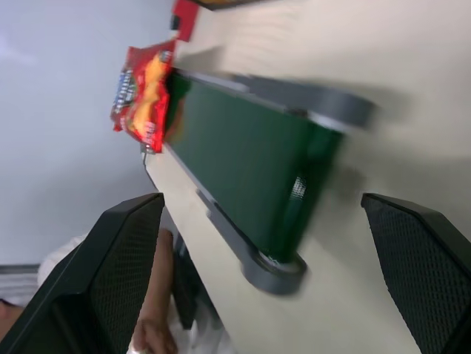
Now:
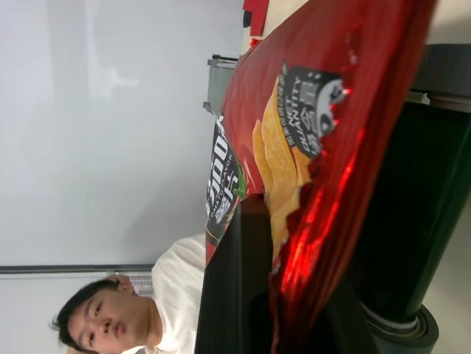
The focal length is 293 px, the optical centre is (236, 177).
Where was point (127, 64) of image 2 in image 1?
[33, 41]
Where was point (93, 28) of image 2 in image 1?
out of view
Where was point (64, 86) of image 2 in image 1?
out of view
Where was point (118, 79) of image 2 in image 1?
[20, 55]
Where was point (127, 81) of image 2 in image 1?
[31, 59]
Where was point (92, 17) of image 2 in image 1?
out of view
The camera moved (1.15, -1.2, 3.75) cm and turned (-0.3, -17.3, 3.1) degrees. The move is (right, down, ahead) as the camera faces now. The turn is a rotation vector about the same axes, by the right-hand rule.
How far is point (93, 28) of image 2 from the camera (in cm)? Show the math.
Match in image 1: out of view, so can't triangulate
Depth by eye ≈ 76.5 cm
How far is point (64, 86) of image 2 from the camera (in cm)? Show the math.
Match in image 1: out of view, so can't triangulate
Depth by eye ≈ 80.6 cm
